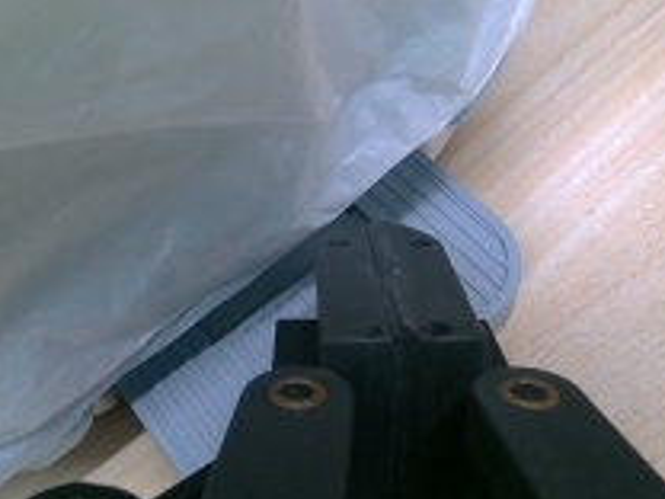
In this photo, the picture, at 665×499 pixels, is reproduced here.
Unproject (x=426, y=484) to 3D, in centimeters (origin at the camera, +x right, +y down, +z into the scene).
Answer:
(1.1, 2.7, 7.9)

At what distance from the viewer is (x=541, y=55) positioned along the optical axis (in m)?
0.163

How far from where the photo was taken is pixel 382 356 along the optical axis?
7.5cm

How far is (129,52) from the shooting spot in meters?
0.061

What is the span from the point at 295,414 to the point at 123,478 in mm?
66

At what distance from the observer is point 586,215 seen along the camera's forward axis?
0.444 feet

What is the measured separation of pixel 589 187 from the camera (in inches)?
5.46

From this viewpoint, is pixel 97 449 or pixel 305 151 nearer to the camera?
pixel 305 151

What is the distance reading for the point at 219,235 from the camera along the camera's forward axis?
0.294 ft

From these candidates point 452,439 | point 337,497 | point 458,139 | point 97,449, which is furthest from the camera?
point 458,139

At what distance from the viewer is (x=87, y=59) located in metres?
0.059

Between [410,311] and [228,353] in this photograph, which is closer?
[410,311]

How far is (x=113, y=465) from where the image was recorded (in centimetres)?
12.4

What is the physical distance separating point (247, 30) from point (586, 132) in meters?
0.101

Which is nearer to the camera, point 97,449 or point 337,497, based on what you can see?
point 337,497

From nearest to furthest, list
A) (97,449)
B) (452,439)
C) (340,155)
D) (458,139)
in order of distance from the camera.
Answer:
1. (452,439)
2. (340,155)
3. (97,449)
4. (458,139)

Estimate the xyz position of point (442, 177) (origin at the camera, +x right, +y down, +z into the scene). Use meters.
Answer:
(0.020, -0.013, 0.129)

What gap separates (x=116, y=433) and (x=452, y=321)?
0.255 feet

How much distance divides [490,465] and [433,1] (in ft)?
0.200

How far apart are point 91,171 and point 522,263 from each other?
0.087m

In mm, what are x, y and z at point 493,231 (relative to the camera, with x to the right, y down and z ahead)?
(28, -3, 123)

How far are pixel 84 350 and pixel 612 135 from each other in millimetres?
112

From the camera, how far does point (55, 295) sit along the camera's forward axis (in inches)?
3.21
